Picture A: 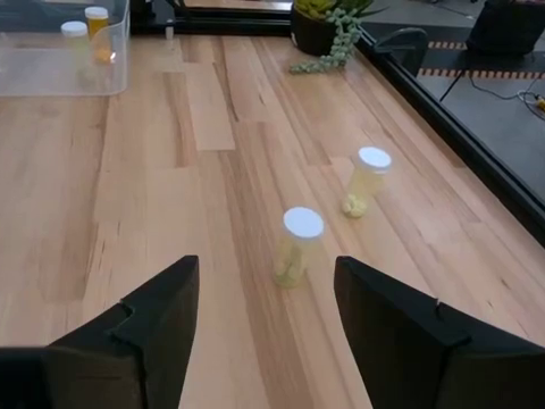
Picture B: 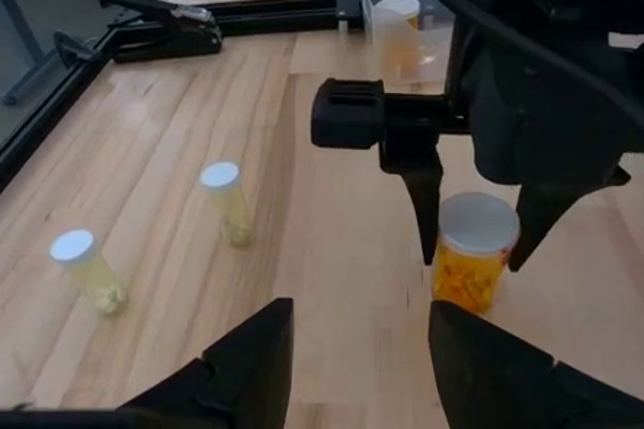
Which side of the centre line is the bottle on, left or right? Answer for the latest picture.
left
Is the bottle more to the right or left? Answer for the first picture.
right
